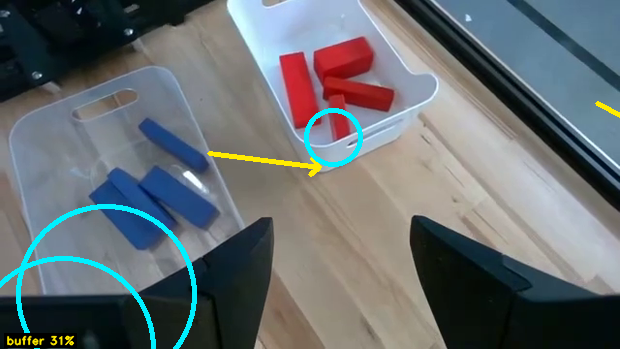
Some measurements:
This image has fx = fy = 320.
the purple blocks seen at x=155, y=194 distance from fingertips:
25.2 centimeters.
